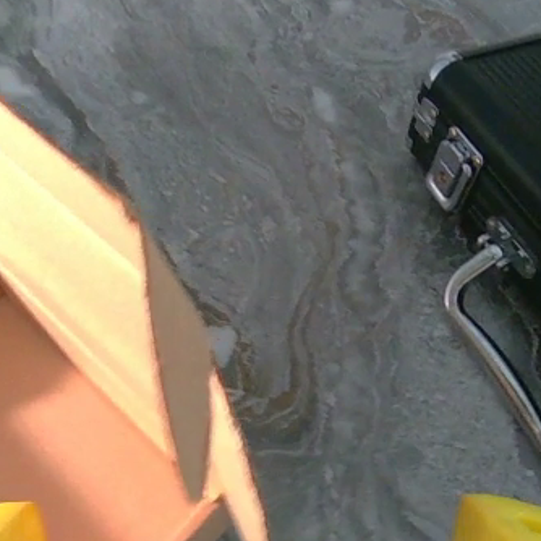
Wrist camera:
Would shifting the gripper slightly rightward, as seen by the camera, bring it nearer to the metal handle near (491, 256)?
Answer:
yes
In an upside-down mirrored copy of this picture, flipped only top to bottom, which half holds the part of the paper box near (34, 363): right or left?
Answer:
left
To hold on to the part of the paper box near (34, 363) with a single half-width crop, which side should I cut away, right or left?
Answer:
right
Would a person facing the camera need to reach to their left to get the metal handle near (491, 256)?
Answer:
yes
